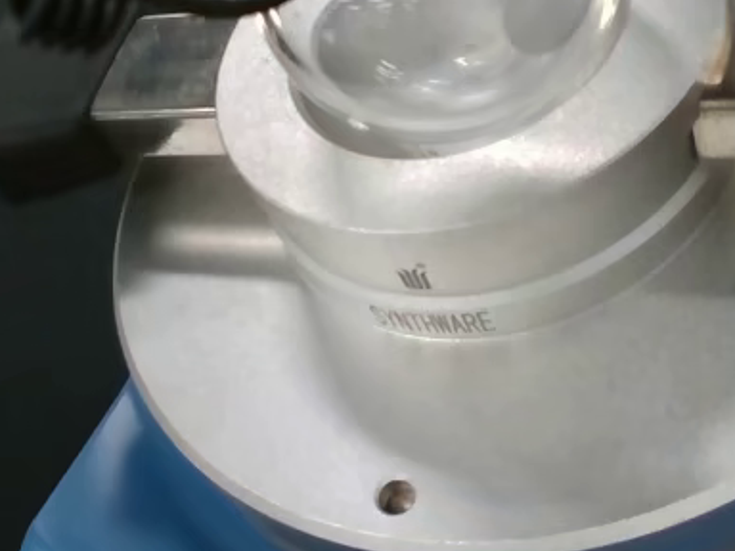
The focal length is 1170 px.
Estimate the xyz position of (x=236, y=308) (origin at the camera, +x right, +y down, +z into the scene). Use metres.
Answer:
(-0.022, 0.006, 0.193)

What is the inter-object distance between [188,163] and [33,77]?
0.031 m

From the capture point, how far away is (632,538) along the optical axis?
0.494 ft

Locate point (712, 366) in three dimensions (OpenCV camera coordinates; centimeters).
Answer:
(4.6, 1.2, 16.1)

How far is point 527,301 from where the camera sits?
0.544ft

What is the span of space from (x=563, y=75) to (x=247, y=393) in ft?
0.225

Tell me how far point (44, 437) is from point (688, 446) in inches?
7.97

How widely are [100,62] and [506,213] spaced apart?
88 millimetres

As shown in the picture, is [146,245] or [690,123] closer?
[690,123]

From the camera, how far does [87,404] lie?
313mm

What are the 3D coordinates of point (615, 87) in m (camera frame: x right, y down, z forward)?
(0.033, -0.025, 0.157)

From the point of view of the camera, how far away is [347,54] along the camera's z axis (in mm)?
159

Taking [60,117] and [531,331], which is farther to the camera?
[60,117]

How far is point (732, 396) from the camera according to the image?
0.516 feet

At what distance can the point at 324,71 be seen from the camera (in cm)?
16.1

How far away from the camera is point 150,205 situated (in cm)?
21.3

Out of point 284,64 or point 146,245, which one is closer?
point 284,64

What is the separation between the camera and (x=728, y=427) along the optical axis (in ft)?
0.508

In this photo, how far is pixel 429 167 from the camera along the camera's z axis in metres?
0.160

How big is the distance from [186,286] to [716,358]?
3.44 inches

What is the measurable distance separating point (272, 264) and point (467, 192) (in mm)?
50
